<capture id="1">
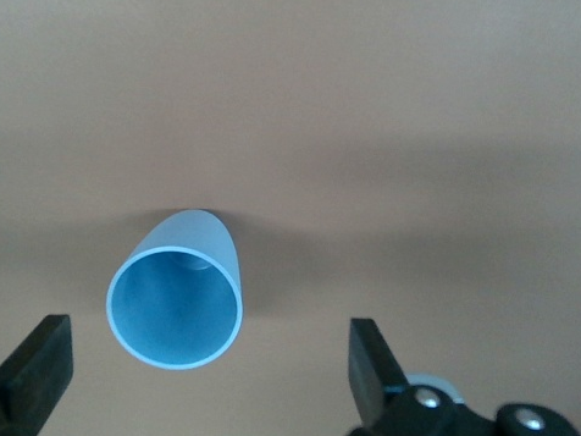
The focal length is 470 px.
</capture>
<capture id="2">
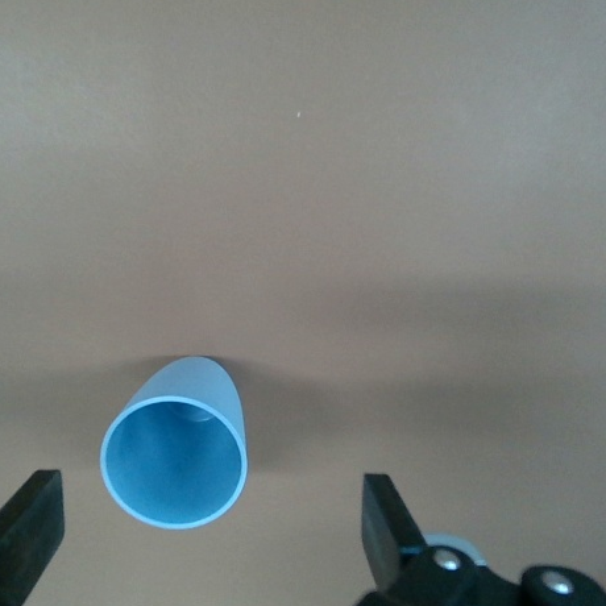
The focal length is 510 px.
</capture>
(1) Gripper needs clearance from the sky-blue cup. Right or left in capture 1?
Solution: Right
